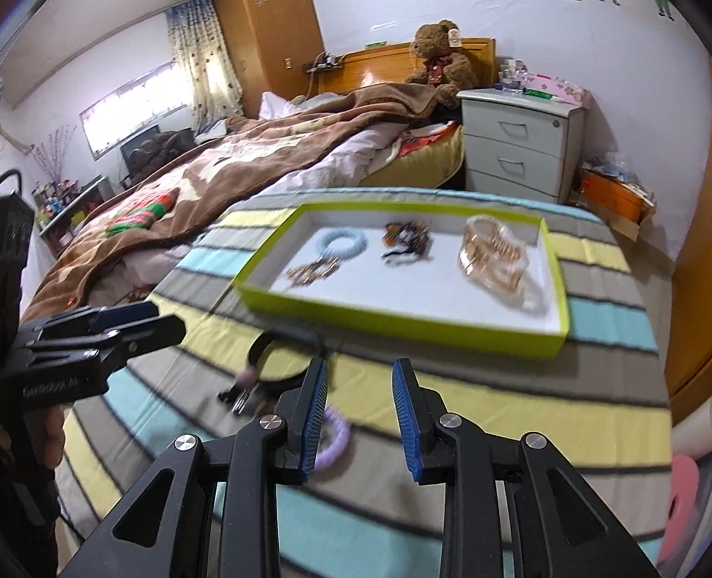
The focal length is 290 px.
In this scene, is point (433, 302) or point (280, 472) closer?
point (280, 472)

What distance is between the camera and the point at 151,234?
1.757 feet

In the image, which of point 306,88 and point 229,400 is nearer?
point 229,400

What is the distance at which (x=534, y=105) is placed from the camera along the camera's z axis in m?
0.601

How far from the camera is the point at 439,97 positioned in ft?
2.860

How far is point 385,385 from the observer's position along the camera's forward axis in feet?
0.605

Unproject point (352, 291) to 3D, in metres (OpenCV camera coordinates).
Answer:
(-0.003, 0.002, 0.252)

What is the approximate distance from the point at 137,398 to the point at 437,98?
1.206 meters

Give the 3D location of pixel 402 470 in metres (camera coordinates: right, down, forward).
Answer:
(0.027, 0.105, 0.141)

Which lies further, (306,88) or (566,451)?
(306,88)

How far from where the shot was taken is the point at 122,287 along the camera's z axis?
52.2cm

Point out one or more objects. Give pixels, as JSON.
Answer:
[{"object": "purple coil tie", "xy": [339, 436]}]

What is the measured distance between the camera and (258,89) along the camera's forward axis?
1.760m

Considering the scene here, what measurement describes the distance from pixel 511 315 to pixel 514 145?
831mm

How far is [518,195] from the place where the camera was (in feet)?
2.781

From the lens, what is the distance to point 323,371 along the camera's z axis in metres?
0.109

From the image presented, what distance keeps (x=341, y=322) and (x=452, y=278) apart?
10.4 centimetres

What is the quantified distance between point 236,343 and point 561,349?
267 mm
